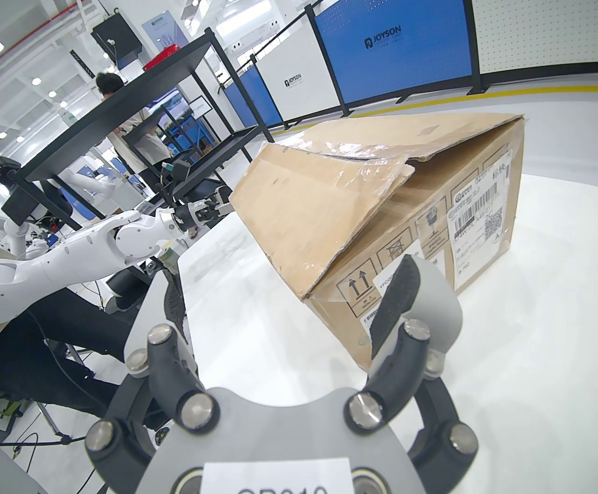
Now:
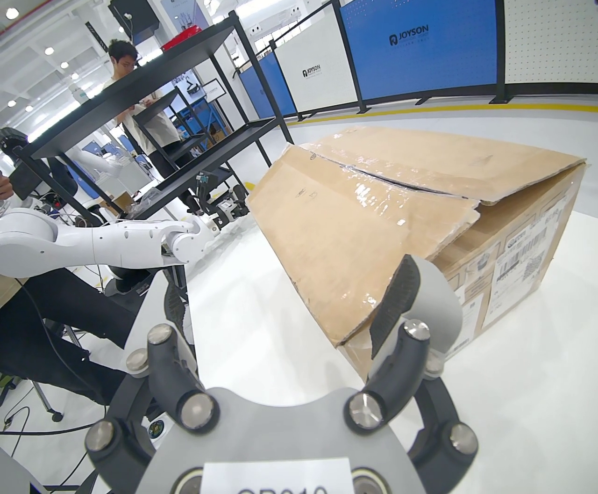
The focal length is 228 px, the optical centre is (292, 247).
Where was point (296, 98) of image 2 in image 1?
[281, 107]
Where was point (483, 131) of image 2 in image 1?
hidden
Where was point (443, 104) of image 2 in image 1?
[423, 100]
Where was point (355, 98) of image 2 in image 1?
[337, 102]
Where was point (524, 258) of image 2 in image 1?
[480, 214]
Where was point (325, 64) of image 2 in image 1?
[305, 73]
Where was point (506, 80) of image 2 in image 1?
[481, 71]
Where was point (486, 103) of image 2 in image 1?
[463, 95]
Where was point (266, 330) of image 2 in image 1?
[258, 321]
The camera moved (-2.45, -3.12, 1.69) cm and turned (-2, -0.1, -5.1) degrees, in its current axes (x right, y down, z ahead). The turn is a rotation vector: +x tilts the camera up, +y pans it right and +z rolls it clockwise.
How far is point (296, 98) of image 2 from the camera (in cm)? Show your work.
Same point in image 1: (281, 107)
Lens distortion: too large to triangulate
Estimated depth ≈ 326.2 cm
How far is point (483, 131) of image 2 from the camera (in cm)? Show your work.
Same point in image 1: hidden, so can't triangulate
Estimated depth ≈ 148.7 cm
